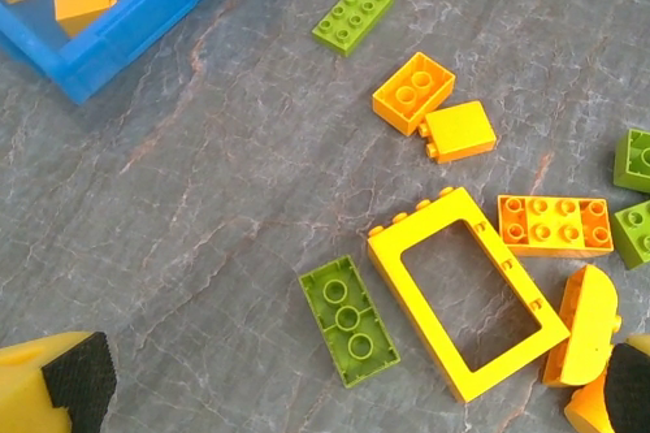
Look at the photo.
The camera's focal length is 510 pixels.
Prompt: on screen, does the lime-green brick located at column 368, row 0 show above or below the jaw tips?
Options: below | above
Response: above

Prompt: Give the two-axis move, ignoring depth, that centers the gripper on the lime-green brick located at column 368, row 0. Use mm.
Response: 6 mm right, 18 mm up

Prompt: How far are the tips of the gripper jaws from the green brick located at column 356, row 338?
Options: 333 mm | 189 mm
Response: 189 mm

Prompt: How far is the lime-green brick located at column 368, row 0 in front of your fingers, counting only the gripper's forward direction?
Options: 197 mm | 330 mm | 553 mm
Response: 330 mm

